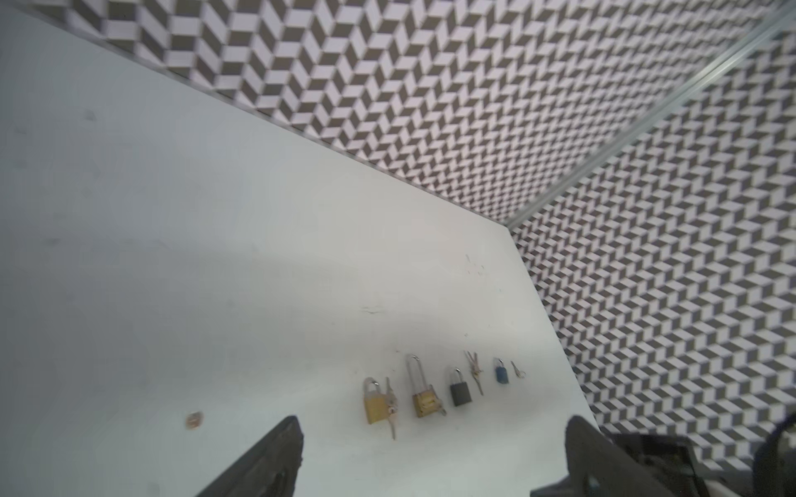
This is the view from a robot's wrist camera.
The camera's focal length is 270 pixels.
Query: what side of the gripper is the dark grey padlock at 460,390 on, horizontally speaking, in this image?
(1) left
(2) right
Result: (2) right
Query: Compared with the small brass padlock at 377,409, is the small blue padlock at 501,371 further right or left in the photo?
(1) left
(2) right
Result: (2) right
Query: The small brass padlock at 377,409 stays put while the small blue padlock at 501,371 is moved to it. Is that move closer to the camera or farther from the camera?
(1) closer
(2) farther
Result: (1) closer
